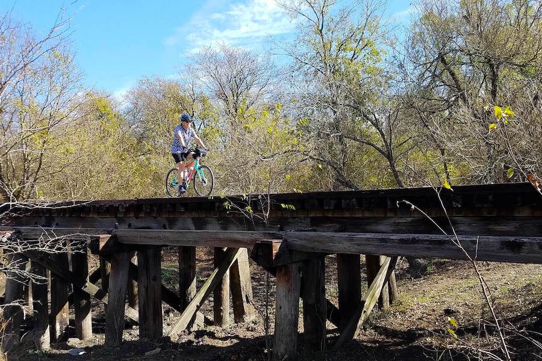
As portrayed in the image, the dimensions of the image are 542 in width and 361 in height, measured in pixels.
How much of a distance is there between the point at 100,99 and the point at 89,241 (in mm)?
14928

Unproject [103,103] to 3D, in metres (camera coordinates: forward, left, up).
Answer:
(20.56, 7.45, 3.44)

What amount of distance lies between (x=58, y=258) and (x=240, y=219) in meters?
4.70

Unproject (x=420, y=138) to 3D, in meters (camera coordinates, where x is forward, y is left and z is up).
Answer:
(11.65, -3.77, 1.07)

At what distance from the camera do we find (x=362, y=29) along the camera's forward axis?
1375 cm

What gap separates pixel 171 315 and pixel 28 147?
18.2ft

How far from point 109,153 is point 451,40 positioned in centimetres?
1131

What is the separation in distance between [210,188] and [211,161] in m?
6.27

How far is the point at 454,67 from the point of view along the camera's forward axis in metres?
11.7

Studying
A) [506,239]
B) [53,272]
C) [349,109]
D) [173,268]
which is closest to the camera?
[506,239]

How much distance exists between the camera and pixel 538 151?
25.0 feet

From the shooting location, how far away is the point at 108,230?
6930 millimetres

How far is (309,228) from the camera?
506 cm

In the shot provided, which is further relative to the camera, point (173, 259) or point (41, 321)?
point (173, 259)

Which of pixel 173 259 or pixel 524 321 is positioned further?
pixel 173 259

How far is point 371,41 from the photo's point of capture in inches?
532

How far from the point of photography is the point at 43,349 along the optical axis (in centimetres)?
823

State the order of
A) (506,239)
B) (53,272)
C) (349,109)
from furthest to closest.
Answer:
1. (349,109)
2. (53,272)
3. (506,239)

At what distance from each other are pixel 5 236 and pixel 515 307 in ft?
24.2

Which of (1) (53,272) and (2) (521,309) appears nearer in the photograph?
(2) (521,309)

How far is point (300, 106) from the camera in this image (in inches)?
511

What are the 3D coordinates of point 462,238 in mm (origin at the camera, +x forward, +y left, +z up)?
(3781, -1567, -475)

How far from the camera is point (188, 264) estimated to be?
8.67 m
